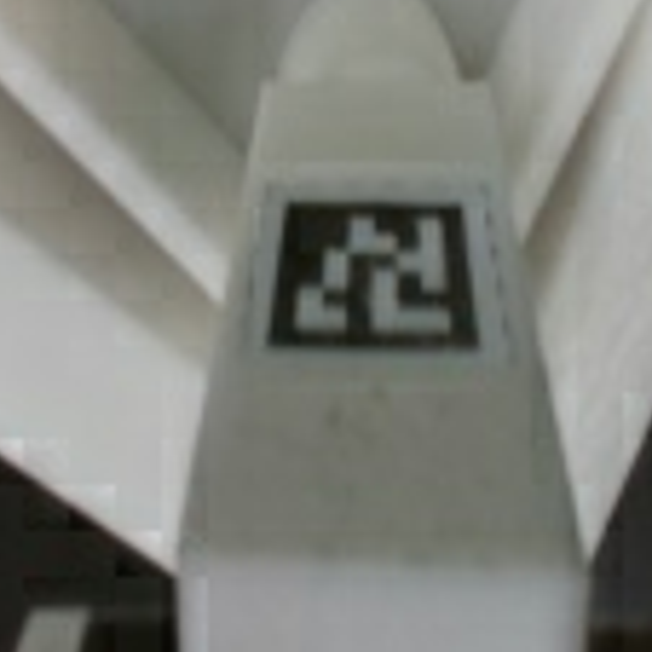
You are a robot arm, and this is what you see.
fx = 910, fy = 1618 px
**What's the depth to the spot at pixel (175, 158)?
Options: 14cm | 25cm**
14cm

**Judge whether the spot at pixel (574, 181) lies more than 31cm away from the camera.
Options: No | Yes**
No

**How far back from the lens is the spot at pixel (187, 95)?
Options: 15cm | 9cm | 6cm | 3cm**
15cm

**the depth at the spot at pixel (626, 106)?
Options: 13cm | 27cm**
13cm

